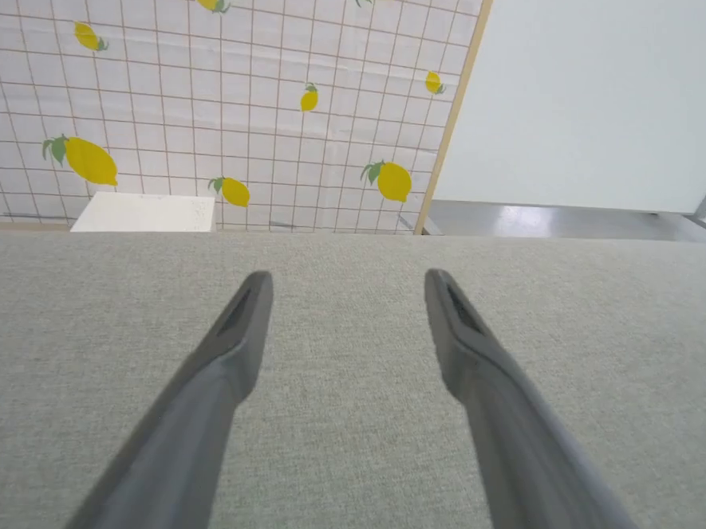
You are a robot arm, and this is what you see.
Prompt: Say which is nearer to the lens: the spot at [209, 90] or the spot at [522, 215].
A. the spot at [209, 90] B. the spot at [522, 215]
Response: A.

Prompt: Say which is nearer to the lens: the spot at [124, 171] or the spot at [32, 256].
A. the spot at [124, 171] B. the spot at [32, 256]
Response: B.

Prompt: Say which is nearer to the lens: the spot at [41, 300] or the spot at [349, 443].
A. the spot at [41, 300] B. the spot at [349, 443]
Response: B.

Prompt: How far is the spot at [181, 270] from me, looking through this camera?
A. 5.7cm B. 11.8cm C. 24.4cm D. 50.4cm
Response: C.

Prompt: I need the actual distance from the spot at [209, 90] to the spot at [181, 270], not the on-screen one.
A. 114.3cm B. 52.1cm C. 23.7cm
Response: B.

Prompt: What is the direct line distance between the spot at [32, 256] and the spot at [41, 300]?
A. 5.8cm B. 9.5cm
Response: A.

